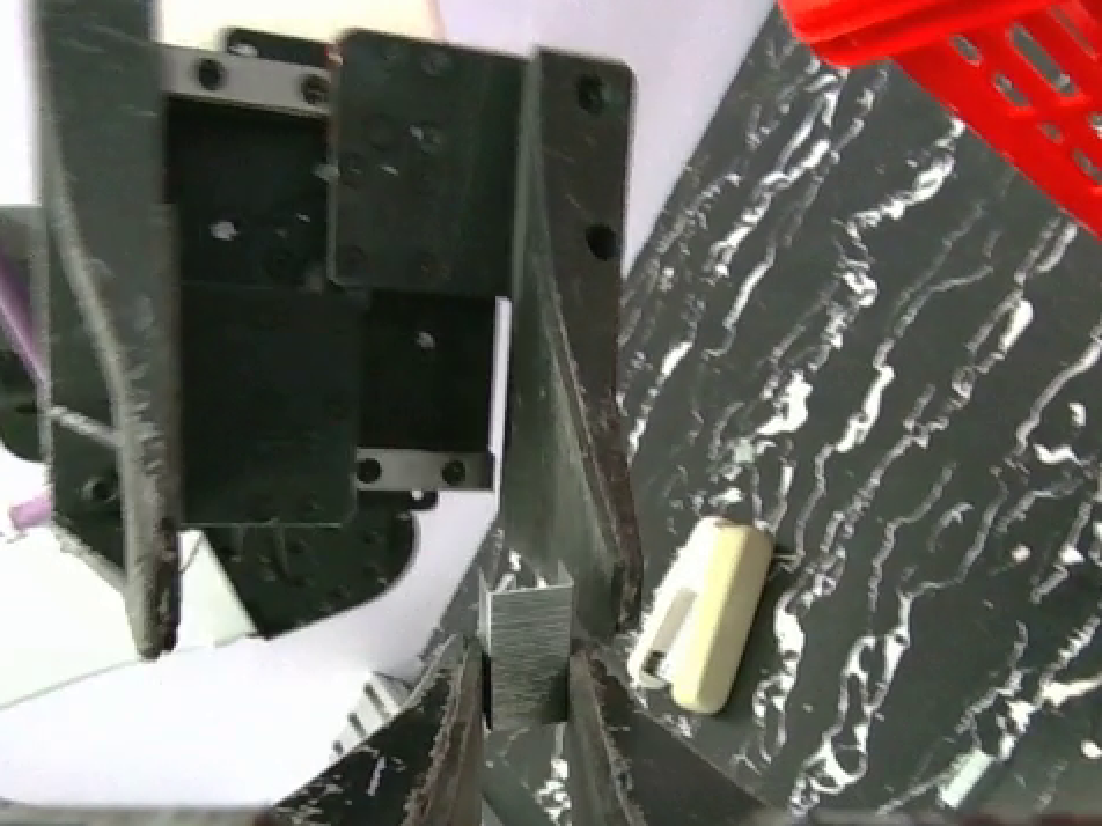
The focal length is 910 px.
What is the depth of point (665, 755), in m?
0.094
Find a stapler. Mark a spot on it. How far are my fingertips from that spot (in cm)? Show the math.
Where the fingertips would meet: pixel (530, 665), depth ≈ 14.9 cm
Stapler: pixel (702, 618), depth ≈ 48.9 cm
Ahead = object depth - fingertip depth = 48.9 - 14.9 = 34.0 cm
Right of the fingertips ≈ 8.8 cm
Down from the fingertips ≈ 2.0 cm
Total distance = √(ahead² + right² + down²) = √(34.0² + 8.8² + 2.0²) = 35.2 cm
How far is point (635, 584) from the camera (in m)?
0.139
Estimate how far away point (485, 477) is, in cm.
21.6
